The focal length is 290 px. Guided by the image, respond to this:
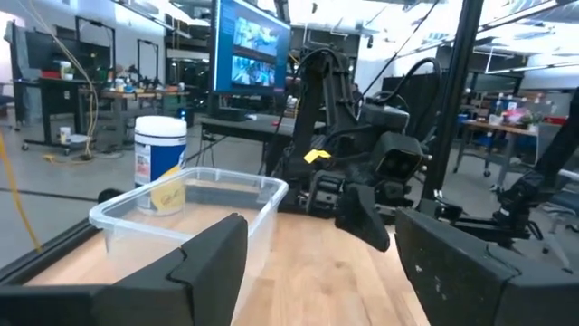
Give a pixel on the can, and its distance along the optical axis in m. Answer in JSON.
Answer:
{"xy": [160, 156], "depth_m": 0.614}

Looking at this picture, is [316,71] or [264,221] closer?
[264,221]

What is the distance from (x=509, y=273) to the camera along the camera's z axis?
5.9 centimetres

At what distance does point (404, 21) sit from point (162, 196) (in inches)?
227.64

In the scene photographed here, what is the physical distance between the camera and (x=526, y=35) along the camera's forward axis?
15.343 ft

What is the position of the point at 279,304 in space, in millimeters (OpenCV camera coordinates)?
(-19, 202, 426)

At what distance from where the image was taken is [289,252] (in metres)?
0.57

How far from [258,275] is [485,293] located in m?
0.46

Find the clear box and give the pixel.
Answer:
(185, 205)

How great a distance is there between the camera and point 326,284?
483 mm

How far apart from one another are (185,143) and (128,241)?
37.5 centimetres

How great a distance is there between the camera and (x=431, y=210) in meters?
0.33

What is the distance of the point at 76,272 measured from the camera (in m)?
0.44

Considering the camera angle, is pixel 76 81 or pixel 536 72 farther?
pixel 536 72

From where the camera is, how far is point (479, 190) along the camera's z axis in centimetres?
400.7

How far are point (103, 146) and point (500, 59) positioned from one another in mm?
6341

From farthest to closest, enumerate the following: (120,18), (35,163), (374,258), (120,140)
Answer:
(120,18) → (120,140) → (35,163) → (374,258)

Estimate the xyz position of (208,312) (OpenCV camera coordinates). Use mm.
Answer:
(-20, 35, 69)

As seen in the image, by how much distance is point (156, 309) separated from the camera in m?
0.05
